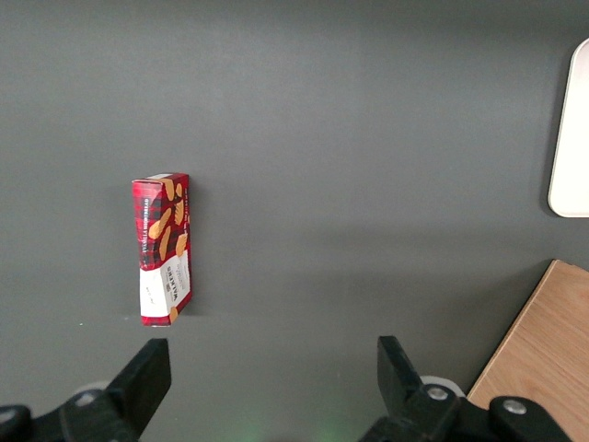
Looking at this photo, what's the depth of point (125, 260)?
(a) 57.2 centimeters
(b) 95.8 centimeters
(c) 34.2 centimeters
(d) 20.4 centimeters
(a)
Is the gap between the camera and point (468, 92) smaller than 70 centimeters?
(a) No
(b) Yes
(b)
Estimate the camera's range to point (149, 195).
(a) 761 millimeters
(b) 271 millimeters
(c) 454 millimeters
(c)
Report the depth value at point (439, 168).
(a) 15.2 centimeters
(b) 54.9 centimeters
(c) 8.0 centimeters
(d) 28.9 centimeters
(b)
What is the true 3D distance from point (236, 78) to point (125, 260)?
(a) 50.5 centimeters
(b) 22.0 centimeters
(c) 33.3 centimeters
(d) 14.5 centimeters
(c)
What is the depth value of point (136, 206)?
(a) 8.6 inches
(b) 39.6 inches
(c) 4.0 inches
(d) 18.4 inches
(d)
